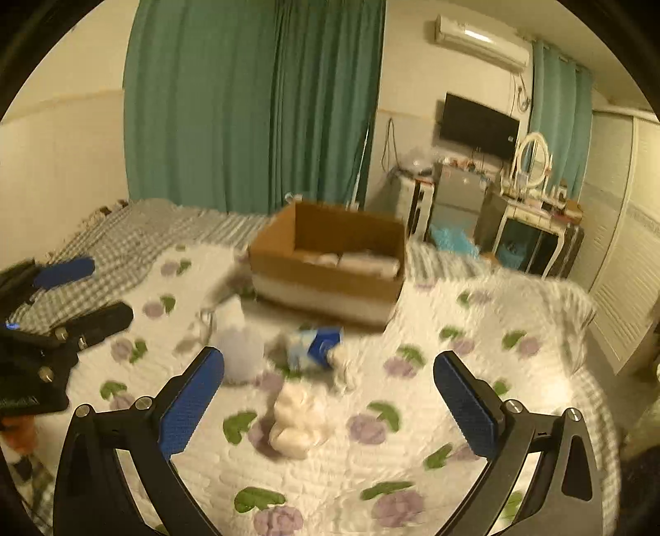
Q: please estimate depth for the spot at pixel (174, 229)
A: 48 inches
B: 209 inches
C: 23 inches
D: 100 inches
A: C: 23 inches
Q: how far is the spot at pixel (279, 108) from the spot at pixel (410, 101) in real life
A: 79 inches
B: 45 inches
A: B: 45 inches
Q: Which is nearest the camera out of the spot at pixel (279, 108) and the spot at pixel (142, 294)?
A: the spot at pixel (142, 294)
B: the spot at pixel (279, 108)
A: A: the spot at pixel (142, 294)
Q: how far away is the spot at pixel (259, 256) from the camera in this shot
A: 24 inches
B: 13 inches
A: B: 13 inches
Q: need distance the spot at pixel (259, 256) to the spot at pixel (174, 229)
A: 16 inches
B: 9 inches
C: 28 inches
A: A: 16 inches
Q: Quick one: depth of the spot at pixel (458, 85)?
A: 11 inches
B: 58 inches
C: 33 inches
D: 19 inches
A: B: 58 inches
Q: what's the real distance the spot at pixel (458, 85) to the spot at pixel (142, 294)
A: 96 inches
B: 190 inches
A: A: 96 inches
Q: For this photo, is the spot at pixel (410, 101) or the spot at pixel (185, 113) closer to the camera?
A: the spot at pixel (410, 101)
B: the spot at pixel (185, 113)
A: B: the spot at pixel (185, 113)
